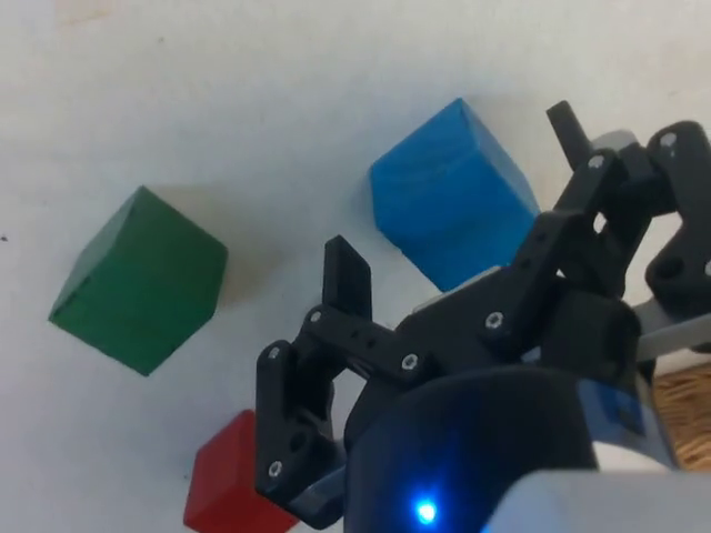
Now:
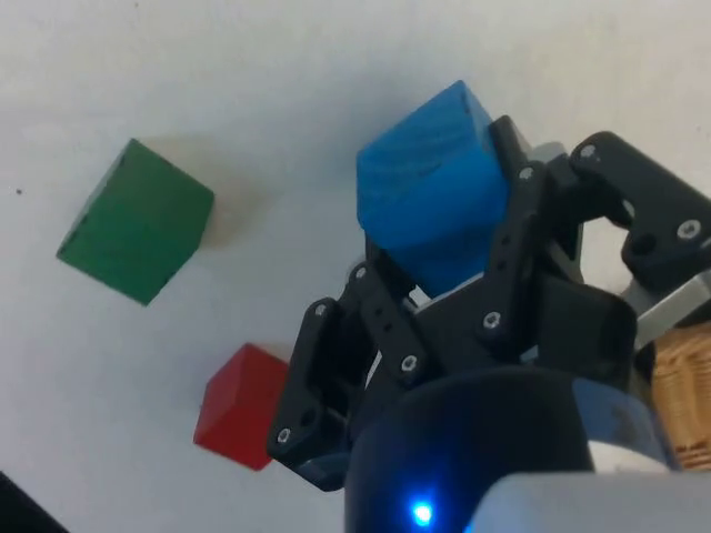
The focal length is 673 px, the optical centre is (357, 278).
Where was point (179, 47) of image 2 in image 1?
[204, 90]
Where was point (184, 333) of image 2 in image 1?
[178, 398]
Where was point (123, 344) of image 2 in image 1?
[107, 408]
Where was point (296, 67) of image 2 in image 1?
[331, 118]
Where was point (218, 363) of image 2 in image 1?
[212, 430]
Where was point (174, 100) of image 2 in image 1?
[193, 147]
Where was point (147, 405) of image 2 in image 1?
[127, 474]
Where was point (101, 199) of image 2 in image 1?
[108, 257]
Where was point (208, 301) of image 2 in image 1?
[207, 364]
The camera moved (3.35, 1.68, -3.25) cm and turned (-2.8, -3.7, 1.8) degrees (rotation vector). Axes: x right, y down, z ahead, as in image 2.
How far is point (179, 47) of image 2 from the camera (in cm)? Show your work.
Match in image 1: (204, 90)
Lens distortion: small
Corrected for the turn = (204, 90) rotated by (2.8, 3.7, -1.8) degrees = (241, 61)
Parallax in x = 241 − 179 = 62 px
Pixels from centre = 241 − 357 = -116 px
Depth = (focal length × move right − pixels from centre × move ahead) / parallax = (673 × 3.35 − (-116) × (-3.25)) / 62 = (2254.55 − 377) / 62 = 1877.55 / 62 = 30.3 cm
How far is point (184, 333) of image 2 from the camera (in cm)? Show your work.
Match in image 1: (178, 398)
Lens distortion: small
Corrected for the turn = (178, 398) rotated by (2.8, 3.7, -1.8) degrees = (228, 368)
Parallax in x = 228 − 184 = 44 px
Pixels from centre = 228 − 357 = -129 px
Depth = (focal length × move right − pixels from centre × move ahead) / parallax = (673 × 3.35 − (-129) × (-3.25)) / 44 = (2254.55 − 419.25) / 44 = 1835.3 / 44 = 41.7 cm
